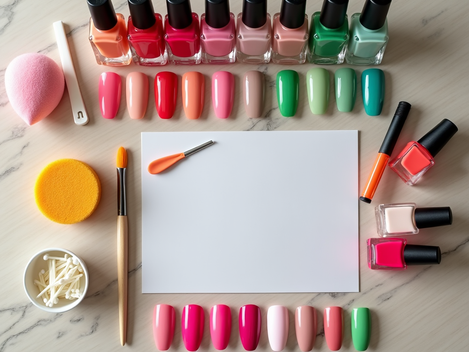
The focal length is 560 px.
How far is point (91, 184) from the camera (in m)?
0.53
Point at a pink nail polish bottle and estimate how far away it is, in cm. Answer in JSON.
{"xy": [400, 254], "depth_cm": 52.1}
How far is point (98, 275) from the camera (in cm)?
54.2
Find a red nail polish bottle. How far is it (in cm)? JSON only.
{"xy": [422, 152], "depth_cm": 52.2}
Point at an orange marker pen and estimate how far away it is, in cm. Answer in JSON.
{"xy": [385, 151], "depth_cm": 52.9}
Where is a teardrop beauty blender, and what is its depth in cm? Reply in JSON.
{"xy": [34, 86], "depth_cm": 51.9}
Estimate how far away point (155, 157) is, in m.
0.54
